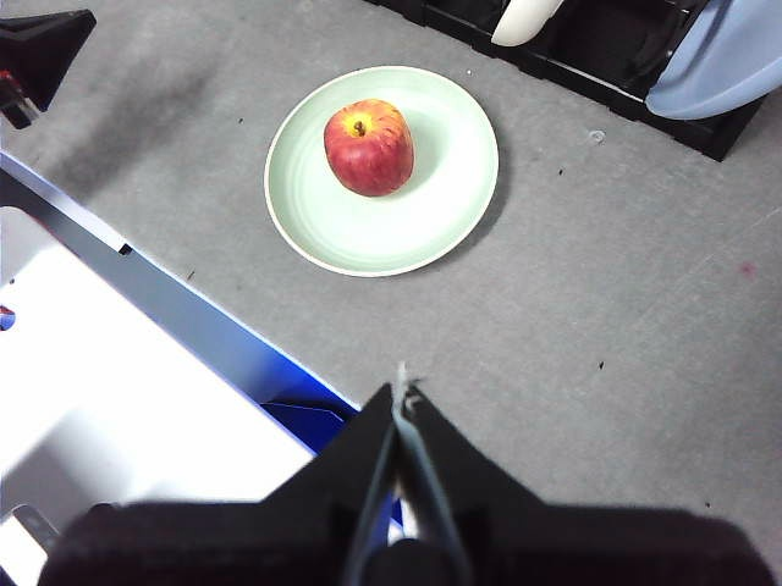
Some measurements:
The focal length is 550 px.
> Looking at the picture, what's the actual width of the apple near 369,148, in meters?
about 0.066 m
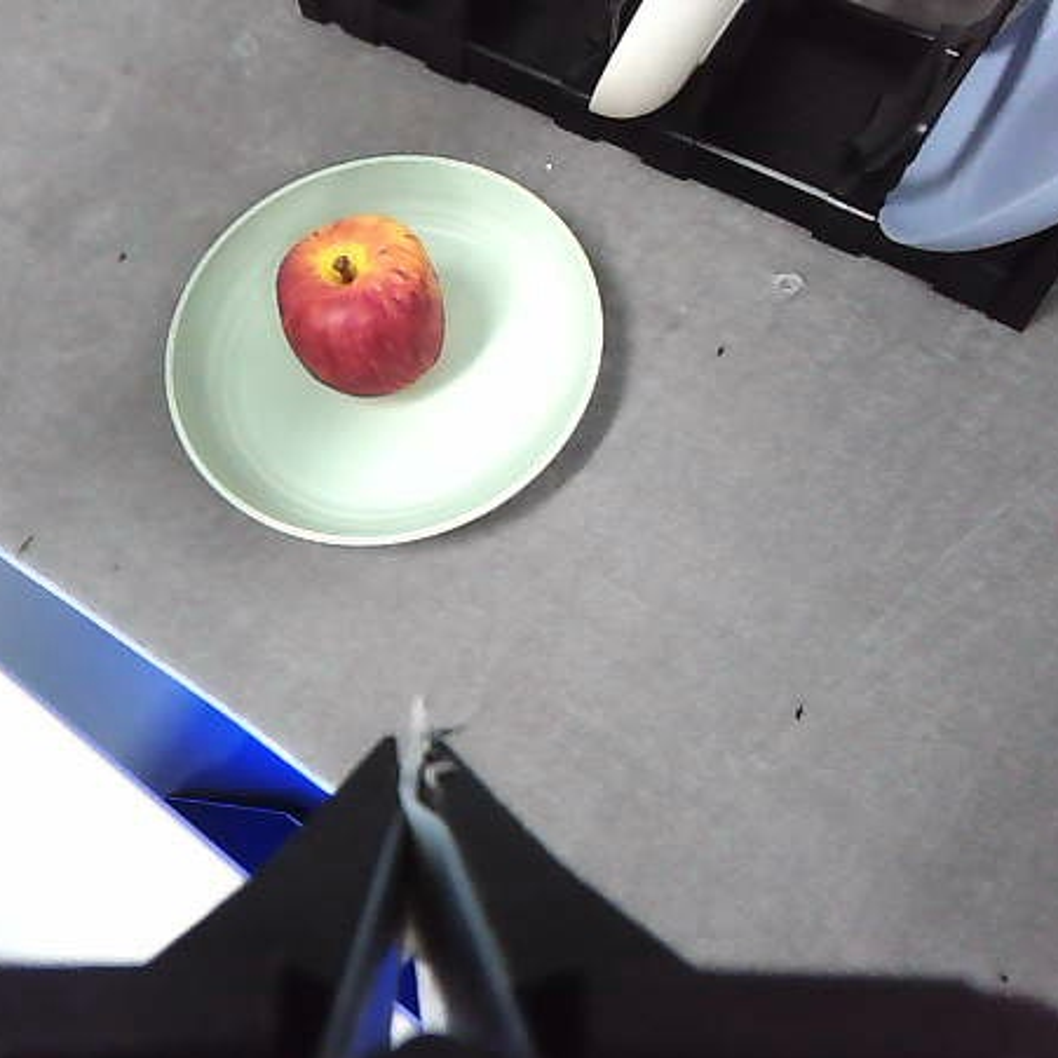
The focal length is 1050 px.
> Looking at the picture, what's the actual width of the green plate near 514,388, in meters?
about 0.197 m
